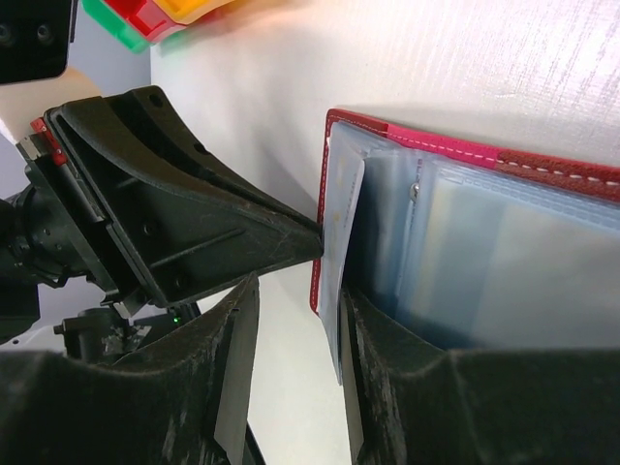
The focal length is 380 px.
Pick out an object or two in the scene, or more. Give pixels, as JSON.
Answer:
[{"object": "clear sleeve", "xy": [465, 252]}]

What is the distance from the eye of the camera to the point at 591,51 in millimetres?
85

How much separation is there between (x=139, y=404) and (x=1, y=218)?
0.672 ft

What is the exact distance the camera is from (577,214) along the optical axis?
0.286 ft

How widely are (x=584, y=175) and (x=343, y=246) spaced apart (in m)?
0.07

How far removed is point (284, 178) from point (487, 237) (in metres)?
0.14

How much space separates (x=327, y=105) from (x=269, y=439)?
0.839ft

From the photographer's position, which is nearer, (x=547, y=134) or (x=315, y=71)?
(x=547, y=134)

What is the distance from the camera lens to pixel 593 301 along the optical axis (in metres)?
0.09

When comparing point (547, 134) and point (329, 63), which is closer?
point (547, 134)

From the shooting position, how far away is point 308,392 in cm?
22.7

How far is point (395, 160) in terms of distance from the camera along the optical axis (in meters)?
0.12

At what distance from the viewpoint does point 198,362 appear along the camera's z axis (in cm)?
7.2

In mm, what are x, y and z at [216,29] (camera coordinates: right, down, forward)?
(-73, -156, 288)

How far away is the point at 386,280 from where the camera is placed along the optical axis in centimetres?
13.1

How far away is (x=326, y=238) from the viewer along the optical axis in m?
0.17

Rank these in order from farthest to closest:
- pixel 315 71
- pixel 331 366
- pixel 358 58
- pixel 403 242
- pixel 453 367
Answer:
pixel 331 366
pixel 315 71
pixel 358 58
pixel 403 242
pixel 453 367

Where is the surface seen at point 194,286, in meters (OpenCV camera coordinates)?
(-0.058, 0.025, 0.185)
